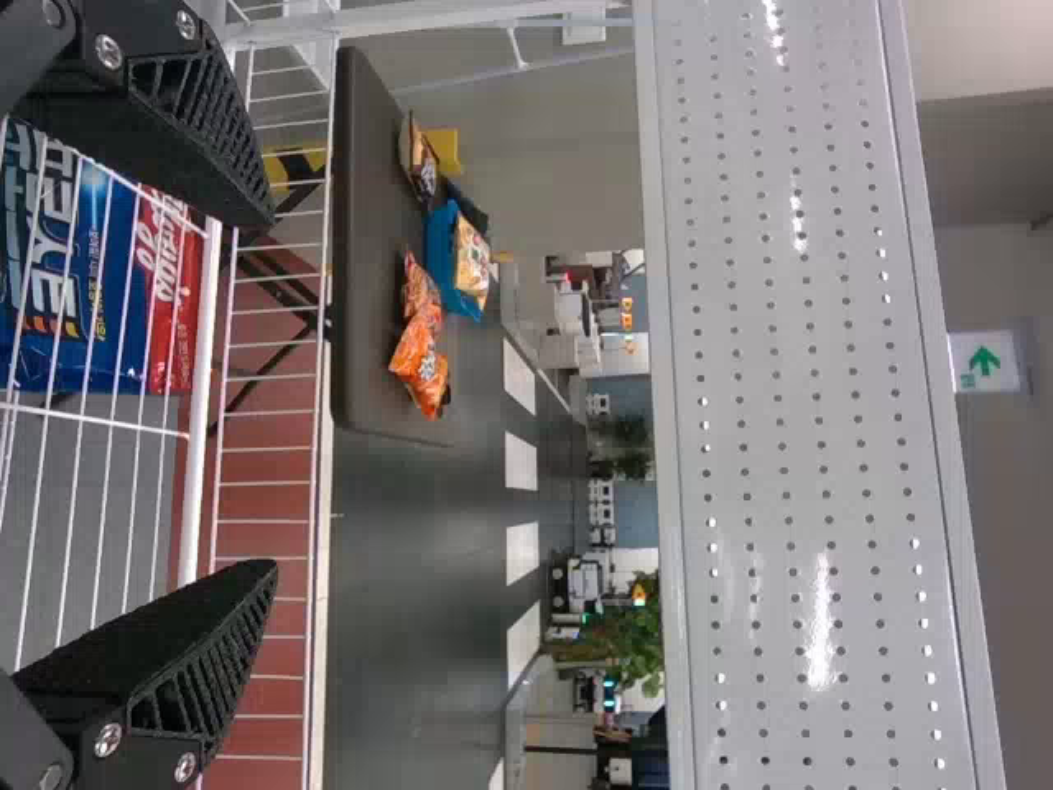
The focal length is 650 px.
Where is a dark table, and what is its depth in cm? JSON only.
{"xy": [371, 262], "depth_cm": 129.8}
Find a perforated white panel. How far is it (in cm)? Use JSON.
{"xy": [807, 412], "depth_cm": 42.5}
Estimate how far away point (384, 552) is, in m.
3.319
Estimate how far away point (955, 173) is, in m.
1.938
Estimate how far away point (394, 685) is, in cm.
332.2
